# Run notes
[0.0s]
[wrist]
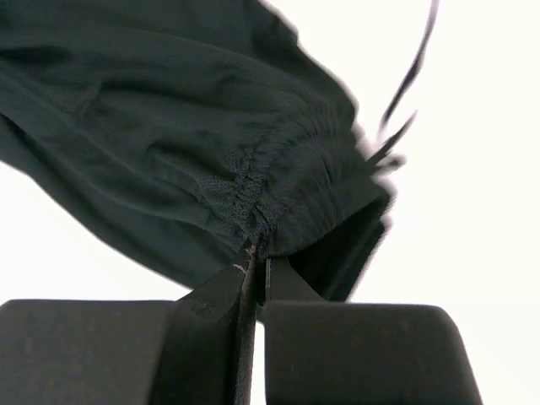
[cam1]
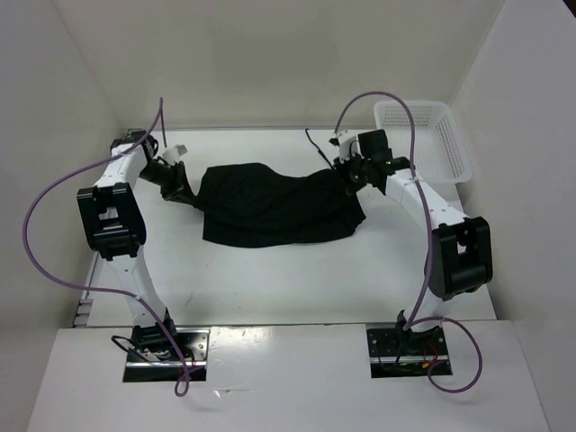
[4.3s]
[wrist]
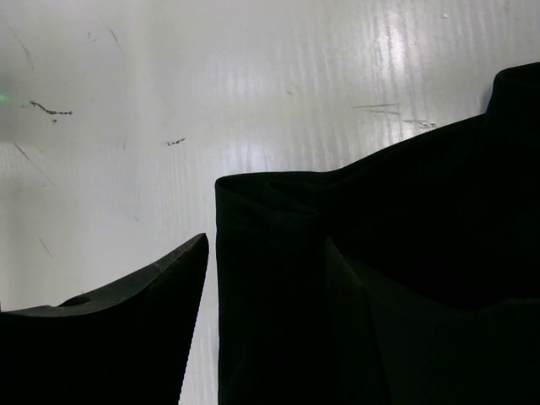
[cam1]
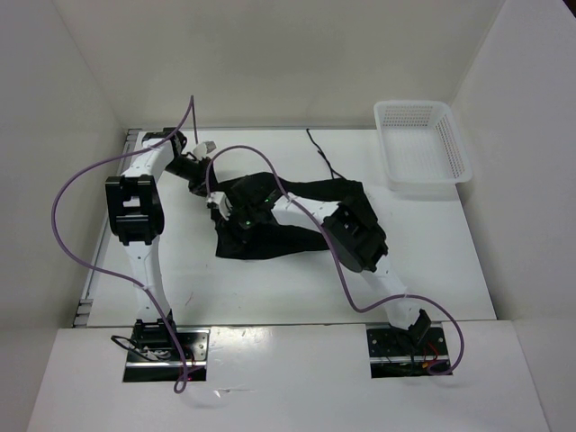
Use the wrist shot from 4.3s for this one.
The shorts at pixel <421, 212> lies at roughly 13.1 centimeters from the camera.
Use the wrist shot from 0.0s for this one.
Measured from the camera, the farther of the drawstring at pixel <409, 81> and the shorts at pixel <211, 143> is the drawstring.
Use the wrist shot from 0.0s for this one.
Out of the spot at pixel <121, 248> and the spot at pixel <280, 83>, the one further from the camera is the spot at pixel <121, 248>.
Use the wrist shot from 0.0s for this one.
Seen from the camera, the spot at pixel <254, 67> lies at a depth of 22.6 centimeters.
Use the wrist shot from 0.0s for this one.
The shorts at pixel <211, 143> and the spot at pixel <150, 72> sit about 7.5 centimeters from each other.
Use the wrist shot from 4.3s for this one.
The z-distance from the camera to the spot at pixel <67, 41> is 20.4 centimeters.
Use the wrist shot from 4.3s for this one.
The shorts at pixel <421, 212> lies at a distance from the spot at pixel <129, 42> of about 17.9 centimeters.
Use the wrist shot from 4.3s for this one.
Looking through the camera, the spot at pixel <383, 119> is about 14.0 centimeters away.
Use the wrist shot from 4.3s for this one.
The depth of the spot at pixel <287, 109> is 15.5 centimeters.
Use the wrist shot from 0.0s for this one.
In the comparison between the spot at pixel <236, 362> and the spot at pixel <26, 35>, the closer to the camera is the spot at pixel <236, 362>.
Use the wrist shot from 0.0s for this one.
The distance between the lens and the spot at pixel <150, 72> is 23.4 centimeters.
